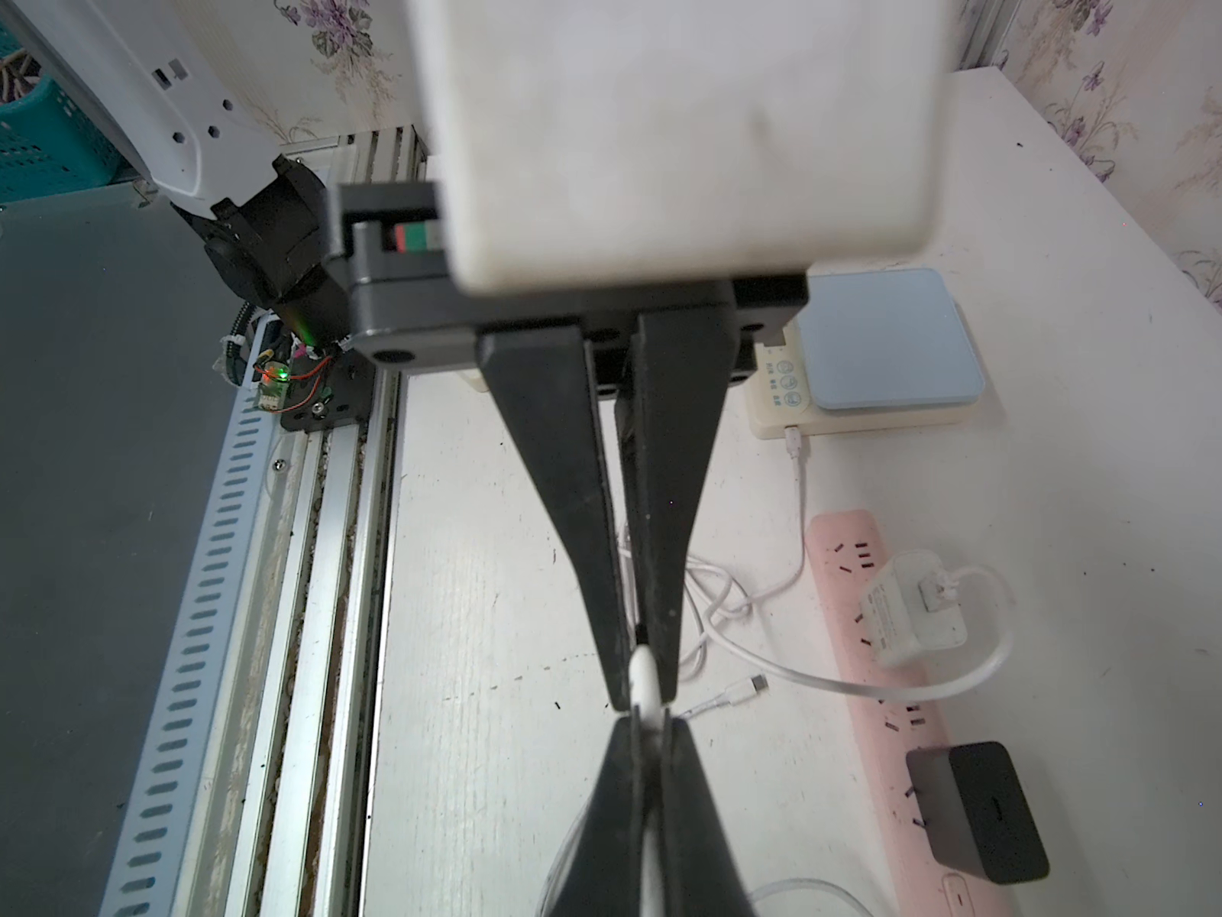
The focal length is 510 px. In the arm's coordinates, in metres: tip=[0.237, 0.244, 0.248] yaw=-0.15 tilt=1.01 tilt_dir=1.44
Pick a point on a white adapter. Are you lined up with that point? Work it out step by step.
White adapter: at (912, 612)
Where the gripper would land, going straight down: (660, 777)
Offset right in the image ≈ 0.126 m
Offset up in the image ≈ 0.065 m
Image right, in the arm's axes = (cos(yaw), sin(yaw)) = (cos(-0.15), sin(-0.15)) = (0.989, -0.149)
Image up, in the arm's axes = (-sin(yaw), cos(yaw)) = (0.149, 0.989)
Move = offset right * image right + offset up * image up = 0.126 * (0.989, -0.149) + 0.065 * (0.149, 0.989) = (0.134, 0.046) m
Target = tip + move = (0.237, 0.244) + (0.134, 0.046) = (0.371, 0.290) m
Distance to move = sqrt(0.134^2 + 0.046^2) = 0.142 m
Lined up (within 0.02 m)? 0.142 >= 0.02, so no
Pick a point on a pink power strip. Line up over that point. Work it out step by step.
Pink power strip: at (845, 556)
Where the gripper would land, going straight down: (660, 777)
Offset right in the image ≈ 0.119 m
Offset up in the image ≈ 0.114 m
Image right, in the arm's axes = (cos(yaw), sin(yaw)) = (cos(-0.15), sin(-0.15)) = (0.989, -0.149)
Image up, in the arm's axes = (-sin(yaw), cos(yaw)) = (0.149, 0.989)
Move = offset right * image right + offset up * image up = 0.119 * (0.989, -0.149) + 0.114 * (0.149, 0.989) = (0.135, 0.095) m
Target = tip + move = (0.237, 0.244) + (0.135, 0.095) = (0.372, 0.339) m
Distance to move = sqrt(0.135^2 + 0.095^2) = 0.165 m
Lined up before moving (within 0.02 m)? 0.165 >= 0.02, so no
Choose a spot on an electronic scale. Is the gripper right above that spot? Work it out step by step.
Electronic scale: at (885, 341)
Where the gripper would land, going straight down: (660, 777)
Offset right in the image ≈ 0.178 m
Offset up in the image ≈ 0.274 m
Image right, in the arm's axes = (cos(yaw), sin(yaw)) = (cos(-0.15), sin(-0.15)) = (0.989, -0.149)
Image up, in the arm's axes = (-sin(yaw), cos(yaw)) = (0.149, 0.989)
Move = offset right * image right + offset up * image up = 0.178 * (0.989, -0.149) + 0.274 * (0.149, 0.989) = (0.217, 0.244) m
Target = tip + move = (0.237, 0.244) + (0.217, 0.244) = (0.454, 0.488) m
Distance to move = sqrt(0.217^2 + 0.244^2) = 0.327 m
Lined up (within 0.02 m)? 0.327 >= 0.02, so no
